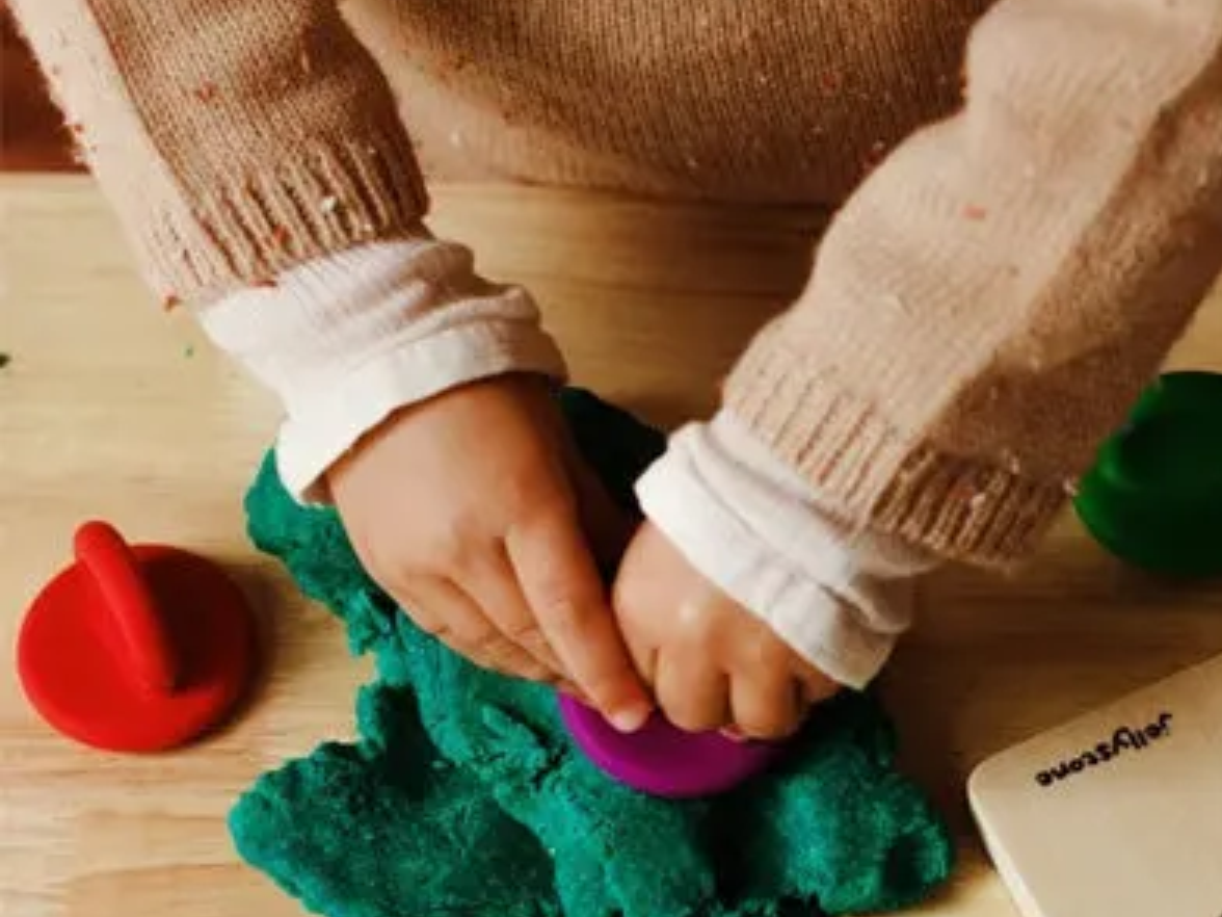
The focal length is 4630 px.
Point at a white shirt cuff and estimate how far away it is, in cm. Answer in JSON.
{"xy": [375, 341], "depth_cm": 105.7}
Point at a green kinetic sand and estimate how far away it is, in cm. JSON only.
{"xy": [550, 828], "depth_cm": 107.8}
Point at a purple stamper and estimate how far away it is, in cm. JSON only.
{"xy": [665, 753], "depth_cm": 106.7}
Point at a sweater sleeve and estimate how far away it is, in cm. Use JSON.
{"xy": [1086, 145], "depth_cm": 100.4}
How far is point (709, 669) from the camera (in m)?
1.05
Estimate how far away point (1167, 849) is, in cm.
106.4
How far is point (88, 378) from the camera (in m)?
1.16
